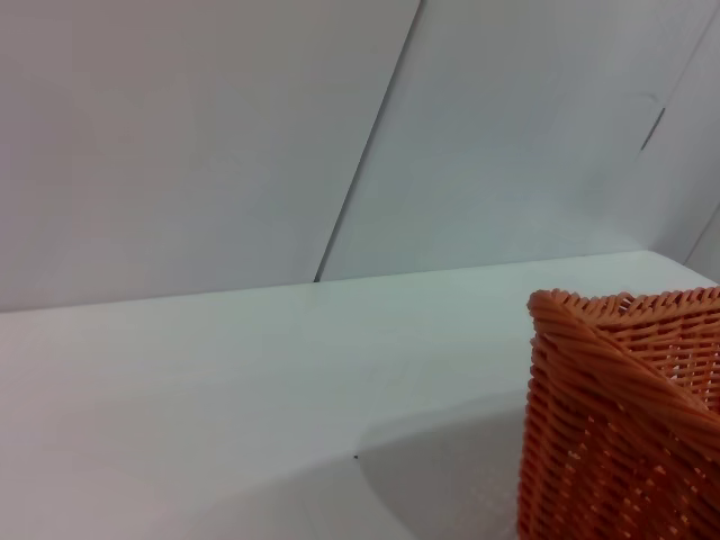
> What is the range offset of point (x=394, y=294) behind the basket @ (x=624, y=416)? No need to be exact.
Roughly 24 centimeters farther from the camera.
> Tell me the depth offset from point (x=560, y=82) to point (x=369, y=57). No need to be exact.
Looks like -14 centimeters.
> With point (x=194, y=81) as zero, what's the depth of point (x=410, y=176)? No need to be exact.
Around 14 centimeters deeper.
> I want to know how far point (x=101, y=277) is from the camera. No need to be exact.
I'd estimate 31 centimeters.
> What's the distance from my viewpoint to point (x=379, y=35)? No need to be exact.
The camera is 34 centimeters from point (x=379, y=35).
